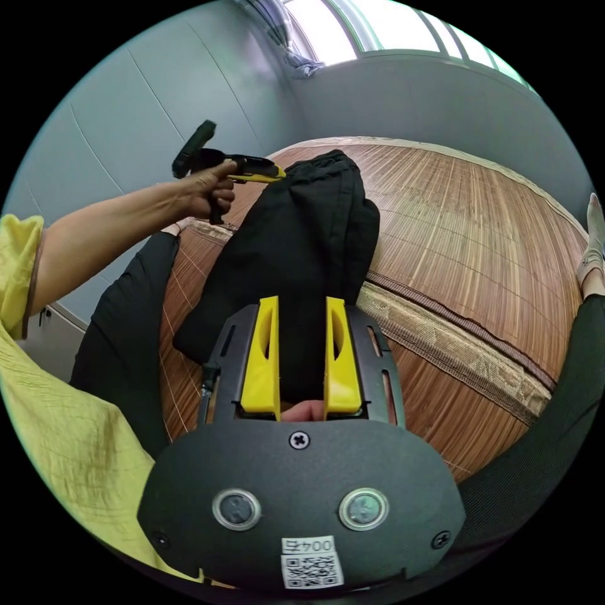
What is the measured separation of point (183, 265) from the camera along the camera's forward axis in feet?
1.39

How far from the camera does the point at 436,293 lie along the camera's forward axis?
0.554ft

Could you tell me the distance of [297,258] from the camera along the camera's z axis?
230 millimetres

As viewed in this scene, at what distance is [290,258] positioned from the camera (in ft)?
0.77

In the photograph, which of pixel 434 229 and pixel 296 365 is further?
pixel 434 229

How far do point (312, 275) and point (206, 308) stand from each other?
0.16 meters

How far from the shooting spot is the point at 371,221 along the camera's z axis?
8.38 inches

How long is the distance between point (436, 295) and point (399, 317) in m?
0.06

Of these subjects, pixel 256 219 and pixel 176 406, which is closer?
pixel 176 406

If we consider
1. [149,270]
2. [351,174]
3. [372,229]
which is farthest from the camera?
[149,270]

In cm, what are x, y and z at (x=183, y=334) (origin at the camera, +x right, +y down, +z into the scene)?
(-16.9, 4.2, 22.1)

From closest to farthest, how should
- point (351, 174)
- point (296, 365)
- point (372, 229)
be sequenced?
point (296, 365) < point (372, 229) < point (351, 174)

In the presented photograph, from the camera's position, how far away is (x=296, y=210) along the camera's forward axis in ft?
1.01

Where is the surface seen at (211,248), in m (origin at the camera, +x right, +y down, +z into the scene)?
(-0.216, -0.138, 0.389)

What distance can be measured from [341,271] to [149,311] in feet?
1.37

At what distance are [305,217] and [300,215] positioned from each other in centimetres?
2.1

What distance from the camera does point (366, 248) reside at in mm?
195

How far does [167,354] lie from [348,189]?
1.510ft

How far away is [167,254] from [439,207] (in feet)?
2.36

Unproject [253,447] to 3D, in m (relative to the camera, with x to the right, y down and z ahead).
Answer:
(-0.014, 0.042, 0.041)

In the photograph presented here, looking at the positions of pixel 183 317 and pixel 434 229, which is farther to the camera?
pixel 183 317

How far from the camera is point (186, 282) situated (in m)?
0.36

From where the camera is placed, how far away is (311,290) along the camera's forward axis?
194mm
